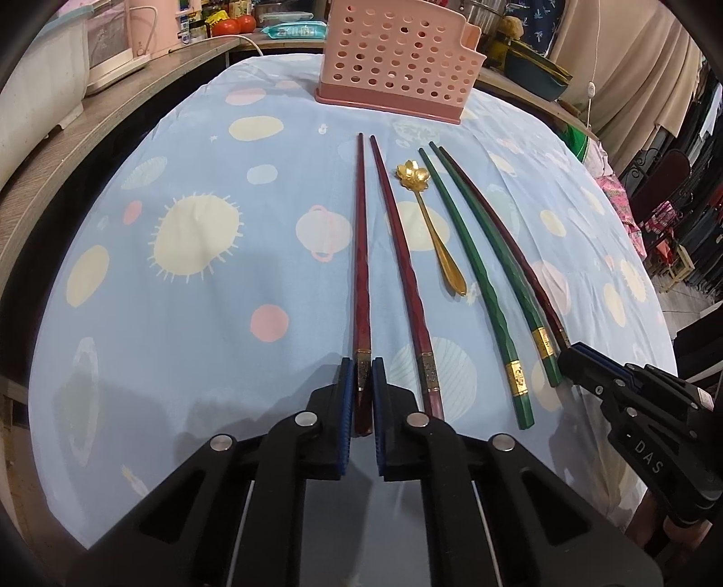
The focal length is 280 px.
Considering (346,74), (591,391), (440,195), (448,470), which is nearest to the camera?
(448,470)

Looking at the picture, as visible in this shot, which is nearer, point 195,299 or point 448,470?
point 448,470

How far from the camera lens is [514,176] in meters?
0.248

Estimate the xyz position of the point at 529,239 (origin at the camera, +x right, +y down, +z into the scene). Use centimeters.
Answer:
(14.0, -4.5, 20.0)

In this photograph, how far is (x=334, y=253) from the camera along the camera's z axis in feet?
0.517

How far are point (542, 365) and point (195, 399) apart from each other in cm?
19.5

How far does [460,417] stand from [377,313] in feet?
0.229

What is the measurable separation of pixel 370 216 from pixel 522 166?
0.230 metres

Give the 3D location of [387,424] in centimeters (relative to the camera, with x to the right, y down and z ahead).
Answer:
(0.7, 3.8, 7.4)

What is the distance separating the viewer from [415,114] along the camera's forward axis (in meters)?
0.273

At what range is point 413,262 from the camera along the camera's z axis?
0.540 ft

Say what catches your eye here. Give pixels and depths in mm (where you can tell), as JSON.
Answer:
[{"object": "pink perforated utensil holder", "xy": [398, 63], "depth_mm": 221}, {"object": "gold flower-bowl spoon", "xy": [429, 226], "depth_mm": 183}, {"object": "wooden counter", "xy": [91, 131]}]

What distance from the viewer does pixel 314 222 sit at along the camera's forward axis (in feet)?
0.545

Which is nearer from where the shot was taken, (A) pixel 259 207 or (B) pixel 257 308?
(B) pixel 257 308

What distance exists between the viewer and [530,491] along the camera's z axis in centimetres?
4.5

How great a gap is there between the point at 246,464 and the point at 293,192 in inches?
6.49

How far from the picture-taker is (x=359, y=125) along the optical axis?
23.8 centimetres

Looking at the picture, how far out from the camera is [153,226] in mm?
144
